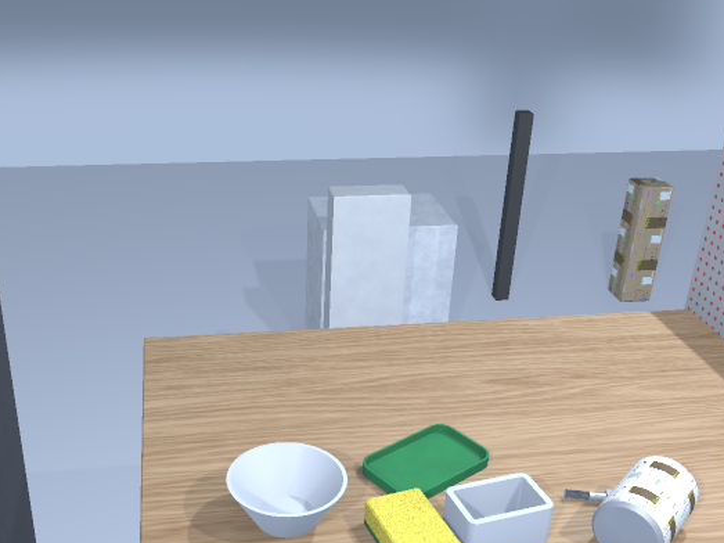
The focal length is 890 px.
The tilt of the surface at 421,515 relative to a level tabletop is 0°.
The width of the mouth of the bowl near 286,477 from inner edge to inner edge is 5 inches.
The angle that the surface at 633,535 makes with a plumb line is 0°.
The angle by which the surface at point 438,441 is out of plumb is 90°.
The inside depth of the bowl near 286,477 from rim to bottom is 2 inches.
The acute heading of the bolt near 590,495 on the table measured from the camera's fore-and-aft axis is 86°.
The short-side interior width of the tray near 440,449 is 3 inches.
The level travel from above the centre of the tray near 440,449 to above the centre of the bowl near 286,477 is 7 inches.
